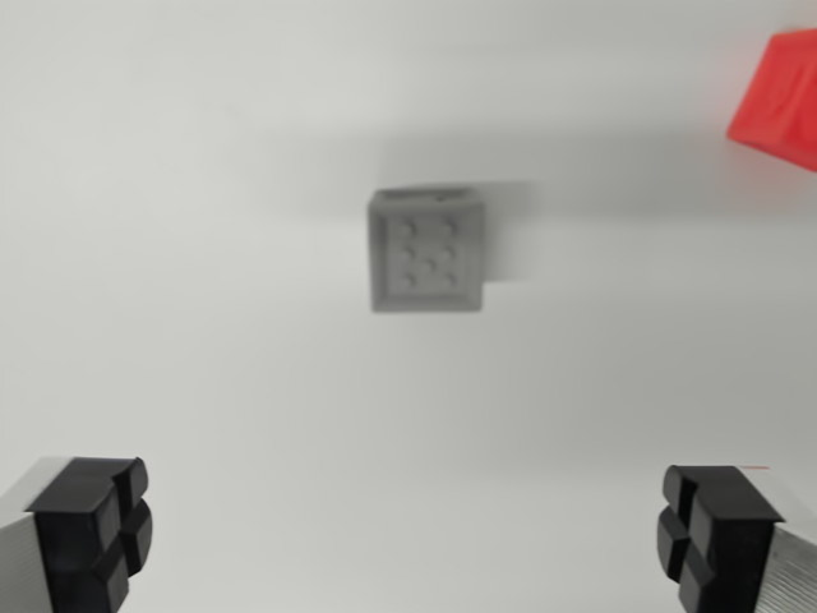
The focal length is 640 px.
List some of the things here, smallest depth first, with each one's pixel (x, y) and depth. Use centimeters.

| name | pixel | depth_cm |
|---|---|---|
| red block | [776, 115] | 29.6 |
| gray cube | [427, 245] | 30.9 |

